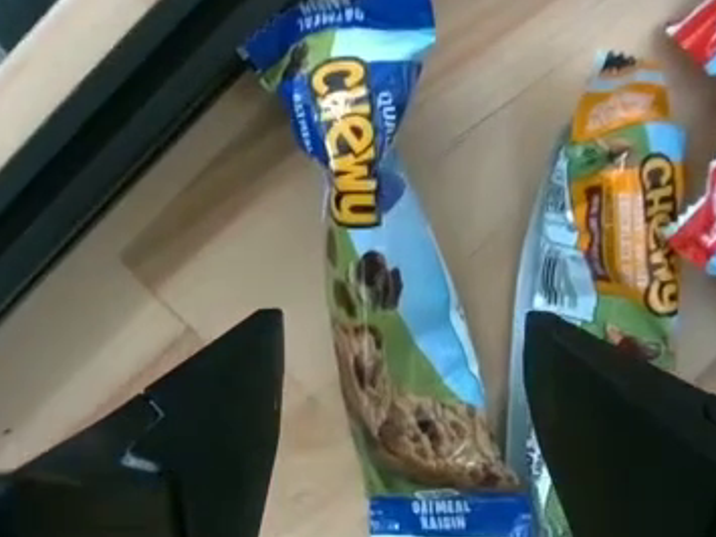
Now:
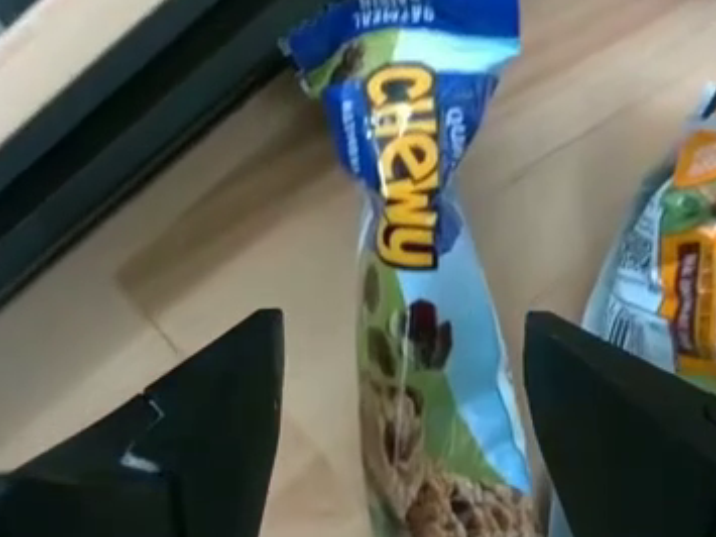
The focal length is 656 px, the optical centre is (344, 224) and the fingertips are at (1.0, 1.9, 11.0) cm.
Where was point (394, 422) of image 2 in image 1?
[361, 356]
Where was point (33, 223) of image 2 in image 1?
[44, 221]
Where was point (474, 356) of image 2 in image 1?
[425, 296]
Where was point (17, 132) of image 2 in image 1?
[24, 145]
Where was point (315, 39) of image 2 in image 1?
[267, 43]
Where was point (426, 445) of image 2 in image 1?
[390, 372]
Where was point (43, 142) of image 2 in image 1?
[48, 150]
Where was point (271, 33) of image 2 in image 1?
[230, 41]
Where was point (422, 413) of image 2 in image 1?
[382, 346]
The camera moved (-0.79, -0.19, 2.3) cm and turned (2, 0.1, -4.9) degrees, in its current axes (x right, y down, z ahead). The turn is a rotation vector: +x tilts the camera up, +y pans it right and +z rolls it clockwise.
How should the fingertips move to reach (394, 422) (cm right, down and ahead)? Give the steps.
In image 1: (361, 356)
Lens distortion: small
With the camera's turn undone = (361, 356) rotated by (-2, -0.1, 4.9) degrees = (348, 381)
Shift in x = 348 - 394 = -46 px
Pixels from centre = 348 - 344 = 4 px
Depth = (focal length · move right - pixels from centre · move ahead) / shift = (656 · (-0.79) - 4 · 2.3) / (-46) = (-518.24 - 9.2) / (-46) = -527.44 / (-46) = 11.5 cm
Right of the camera = (x - centre x) · depth / focal length = (394 - 344) · 11.5 / 656 = 0.9 cm
Down from the camera = (y - centre y) · depth / focal length = (422 - 224) · 11.5 / 656 = 3.5 cm
From the fingertips = (right, down, depth) - fingertips = (0.9, 3.5, 11.5) - (1.0, 1.9, 11.0) = (-0.1, 1.6, 0.5) cm
Between the fingers? maybe
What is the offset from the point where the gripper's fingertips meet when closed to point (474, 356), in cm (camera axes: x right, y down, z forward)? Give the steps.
In image 1: (425, 296)
Lens distortion: small
With the camera's turn undone = (425, 296) rotated by (-2, -0.1, 4.9) degrees = (417, 326)
Shift in x = 417 - 474 = -57 px
Pixels from centre = 417 - 344 = 73 px
Depth = (focal length · move right - pixels from centre · move ahead) / shift = (656 · (-0.79) - 73 · 2.3) / (-57) = (-518.24 - 167.9) / (-57) = -686.14 / (-57) = 12.0 cm
Right of the camera = (x - centre x) · depth / focal length = (474 - 344) · 12.0 / 656 = 2.4 cm
Down from the camera = (y - centre y) · depth / focal length = (356 - 224) · 12.0 / 656 = 2.4 cm
From the fingertips = (right, down, depth) - fingertips = (2.4, 2.4, 12.0) - (1.0, 1.9, 11.0) = (1.4, 0.5, 1.0) cm
Between the fingers? maybe
